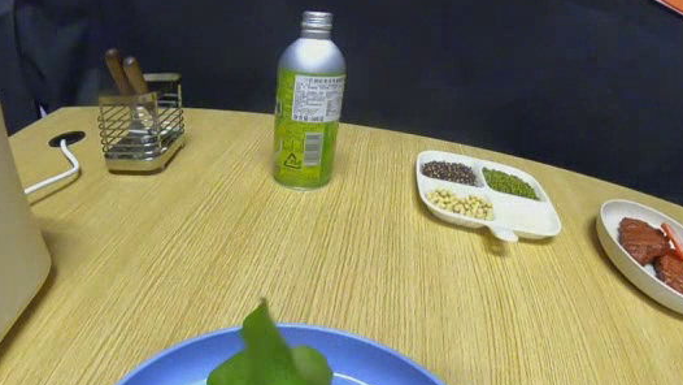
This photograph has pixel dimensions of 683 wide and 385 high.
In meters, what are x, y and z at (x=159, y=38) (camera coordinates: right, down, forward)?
(-0.336, -0.356, 0.714)

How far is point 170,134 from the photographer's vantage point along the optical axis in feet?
1.547

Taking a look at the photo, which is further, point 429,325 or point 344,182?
point 344,182

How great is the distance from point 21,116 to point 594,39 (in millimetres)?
1132

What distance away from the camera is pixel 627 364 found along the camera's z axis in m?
0.253

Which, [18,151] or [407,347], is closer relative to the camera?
[407,347]

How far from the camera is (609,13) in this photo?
50.7 centimetres

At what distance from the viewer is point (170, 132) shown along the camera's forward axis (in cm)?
47.3

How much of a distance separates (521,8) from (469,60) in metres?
0.133

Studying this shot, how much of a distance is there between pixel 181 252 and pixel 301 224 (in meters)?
0.111

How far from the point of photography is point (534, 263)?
36.7 centimetres

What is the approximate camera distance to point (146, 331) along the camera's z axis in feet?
0.788

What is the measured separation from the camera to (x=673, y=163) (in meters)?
0.599

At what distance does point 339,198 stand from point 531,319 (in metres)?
0.228

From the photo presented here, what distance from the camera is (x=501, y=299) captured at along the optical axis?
0.313m

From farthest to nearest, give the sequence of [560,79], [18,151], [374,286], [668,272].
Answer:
[560,79] > [18,151] > [668,272] > [374,286]

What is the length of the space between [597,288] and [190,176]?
43.6 centimetres

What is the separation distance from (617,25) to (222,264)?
0.673m

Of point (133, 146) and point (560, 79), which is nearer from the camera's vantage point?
point (133, 146)

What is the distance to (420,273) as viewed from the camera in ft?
1.090

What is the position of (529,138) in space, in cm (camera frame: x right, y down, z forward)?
(30.4, -11.5, 65.2)

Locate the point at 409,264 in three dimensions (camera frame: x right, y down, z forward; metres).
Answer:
(0.056, 0.066, 0.341)

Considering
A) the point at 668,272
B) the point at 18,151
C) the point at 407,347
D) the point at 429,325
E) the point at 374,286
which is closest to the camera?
the point at 407,347
